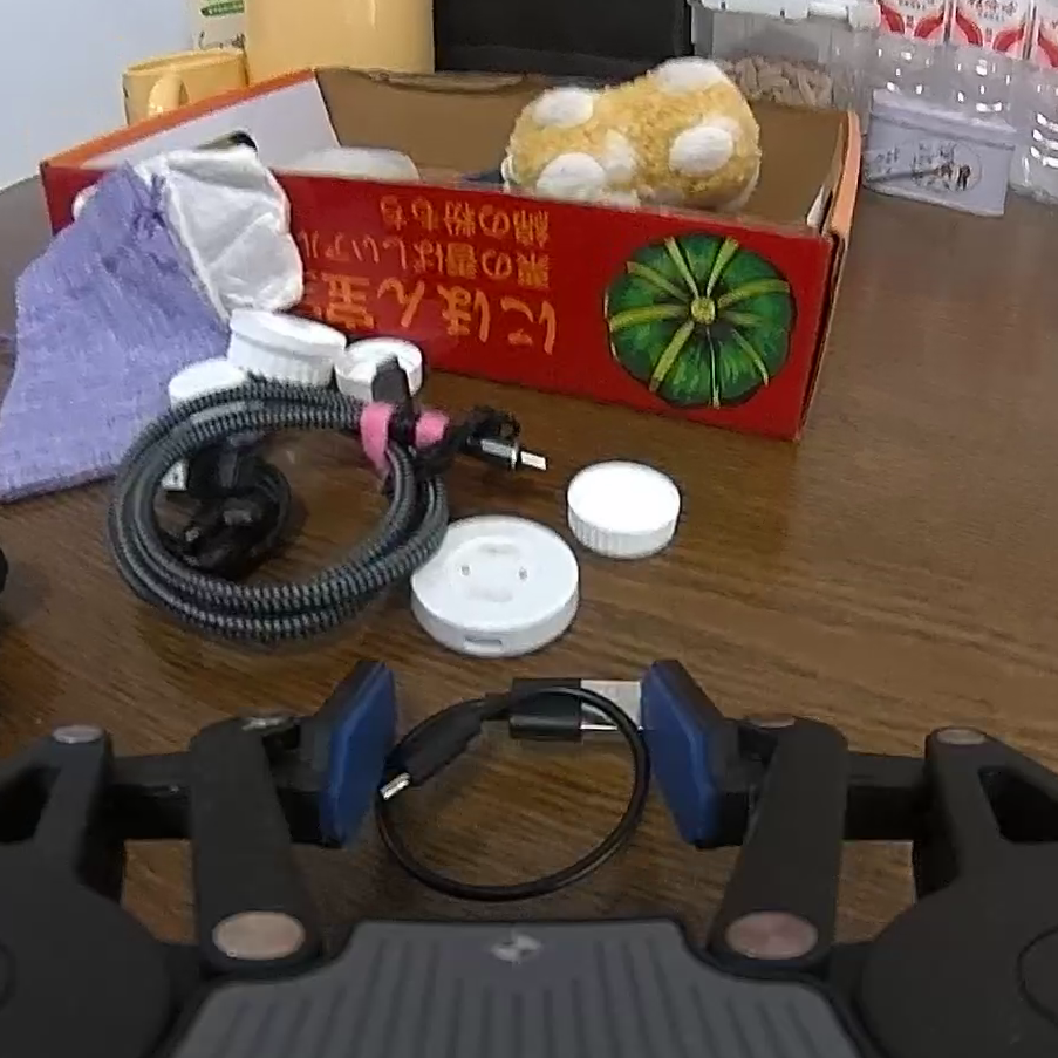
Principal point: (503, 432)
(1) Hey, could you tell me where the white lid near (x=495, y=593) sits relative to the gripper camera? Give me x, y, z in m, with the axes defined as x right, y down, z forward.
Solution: [-0.005, 0.028, 0.202]
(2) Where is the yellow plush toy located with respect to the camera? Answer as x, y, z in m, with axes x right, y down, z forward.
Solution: [0.056, -0.127, 0.311]
